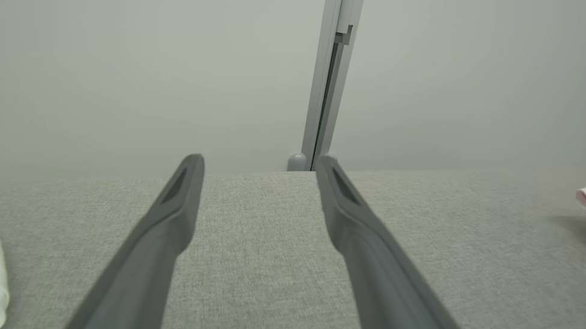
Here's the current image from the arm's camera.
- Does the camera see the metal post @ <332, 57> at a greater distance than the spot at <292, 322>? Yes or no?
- yes
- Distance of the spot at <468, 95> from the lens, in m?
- 0.654 m
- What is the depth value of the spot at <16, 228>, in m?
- 0.199 m
